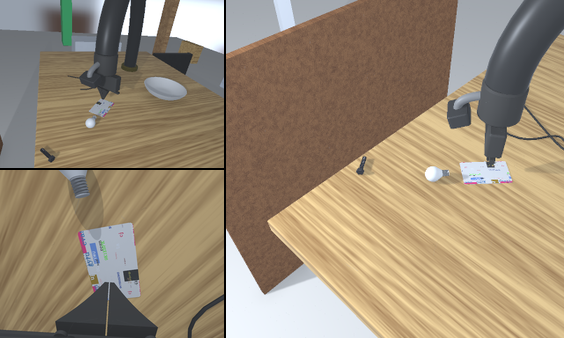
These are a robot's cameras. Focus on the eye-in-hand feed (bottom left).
From this vantage point, how far off is the card?
11.9 cm
How far should the hand move laterally to line up with the card?
Right 0.2 cm
In the wrist image, what vertical offset does the card have from the end effector's pointing axis?
Up 0.9 cm
